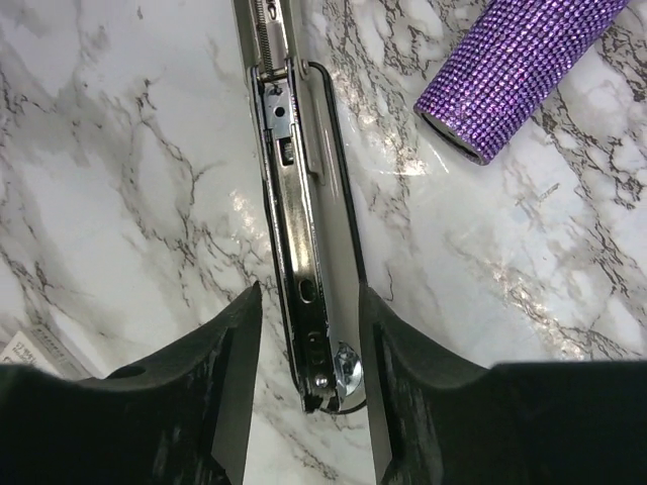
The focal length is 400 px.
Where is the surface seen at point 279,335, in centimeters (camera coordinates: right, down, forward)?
(-2.3, 4.5, 19.4)

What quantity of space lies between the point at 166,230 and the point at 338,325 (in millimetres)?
101

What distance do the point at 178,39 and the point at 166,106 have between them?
0.105 feet

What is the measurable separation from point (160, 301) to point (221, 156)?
8.2 centimetres

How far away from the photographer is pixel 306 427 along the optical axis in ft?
0.642

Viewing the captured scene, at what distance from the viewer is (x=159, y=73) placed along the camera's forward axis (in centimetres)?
19.3

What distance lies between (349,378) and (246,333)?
0.202 feet

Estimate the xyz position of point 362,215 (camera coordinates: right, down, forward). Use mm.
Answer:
(16, -13, 180)

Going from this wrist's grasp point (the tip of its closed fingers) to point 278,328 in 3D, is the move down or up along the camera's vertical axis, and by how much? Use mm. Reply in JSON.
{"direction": "down", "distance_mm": 21}

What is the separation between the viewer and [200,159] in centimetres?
19.3

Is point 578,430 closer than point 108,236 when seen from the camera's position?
Yes

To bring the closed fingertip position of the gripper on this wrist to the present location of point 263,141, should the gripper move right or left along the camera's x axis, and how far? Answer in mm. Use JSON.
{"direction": "left", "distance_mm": 19}

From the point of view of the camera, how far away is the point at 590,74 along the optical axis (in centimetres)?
15.5

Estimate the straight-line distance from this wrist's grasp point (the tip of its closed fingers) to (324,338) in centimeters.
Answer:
1.9

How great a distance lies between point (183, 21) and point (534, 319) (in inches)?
8.30

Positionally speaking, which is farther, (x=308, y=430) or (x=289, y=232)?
(x=308, y=430)

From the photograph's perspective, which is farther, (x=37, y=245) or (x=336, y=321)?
(x=37, y=245)

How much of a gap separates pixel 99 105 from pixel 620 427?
0.776 ft

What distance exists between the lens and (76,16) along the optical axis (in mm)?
199

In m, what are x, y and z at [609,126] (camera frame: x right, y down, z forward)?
(0.113, -0.047, 0.156)

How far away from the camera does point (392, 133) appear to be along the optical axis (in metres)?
0.173

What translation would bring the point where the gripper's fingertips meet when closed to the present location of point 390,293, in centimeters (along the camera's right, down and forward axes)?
(3.5, 0.3, 3.1)

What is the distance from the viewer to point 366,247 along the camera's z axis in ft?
0.592

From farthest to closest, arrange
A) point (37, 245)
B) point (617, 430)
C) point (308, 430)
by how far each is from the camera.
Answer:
point (37, 245), point (308, 430), point (617, 430)

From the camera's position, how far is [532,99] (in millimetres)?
135

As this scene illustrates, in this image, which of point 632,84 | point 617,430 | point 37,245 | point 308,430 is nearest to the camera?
point 617,430

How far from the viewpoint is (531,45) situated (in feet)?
0.418
